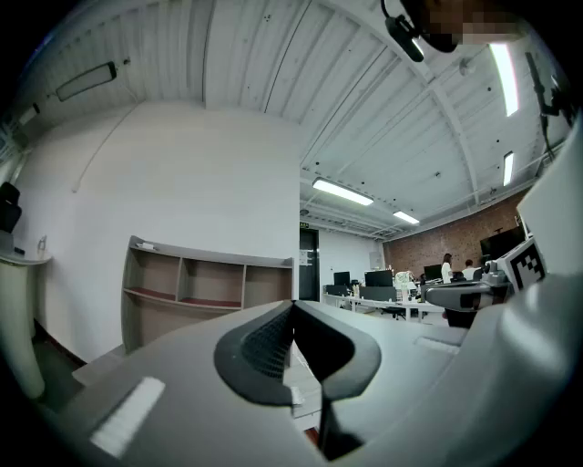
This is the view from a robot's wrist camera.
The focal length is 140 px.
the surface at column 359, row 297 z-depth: 245.6 cm.
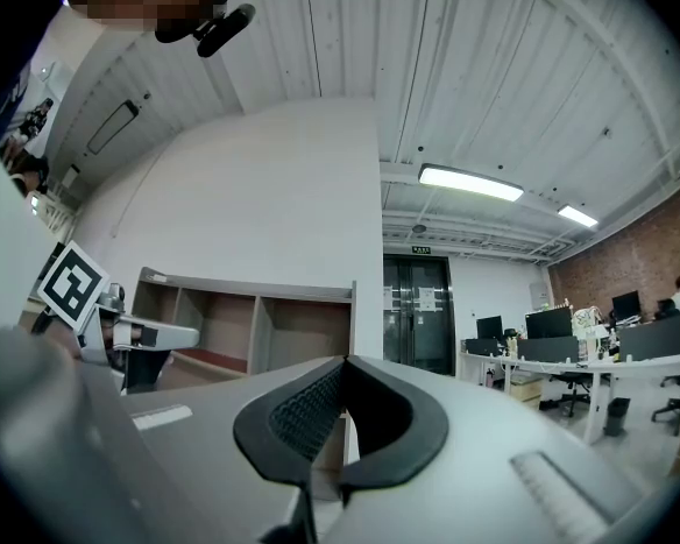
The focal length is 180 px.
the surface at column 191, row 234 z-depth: 67.8 cm.
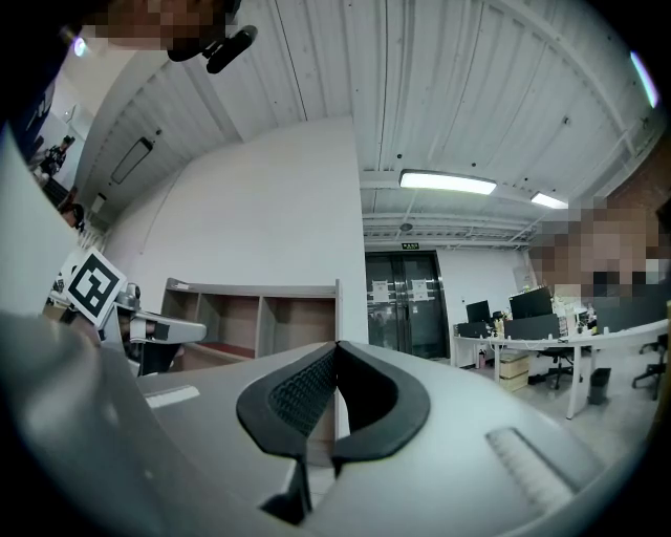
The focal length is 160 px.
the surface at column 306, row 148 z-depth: 96.8 cm.
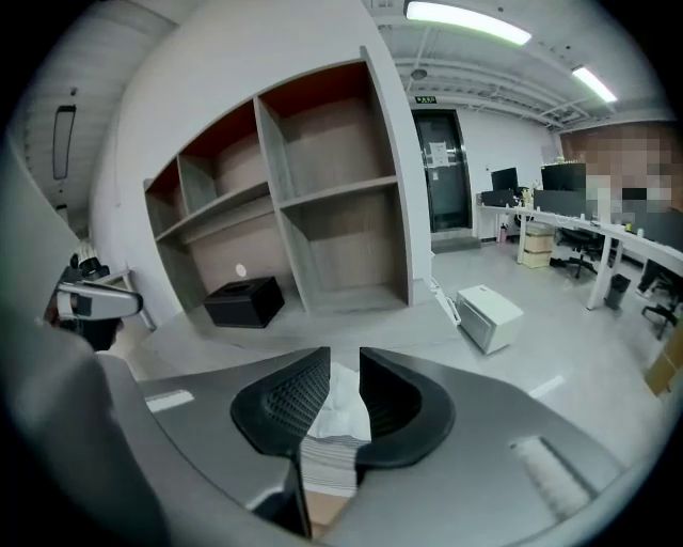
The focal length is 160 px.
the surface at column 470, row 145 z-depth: 207.7 cm.
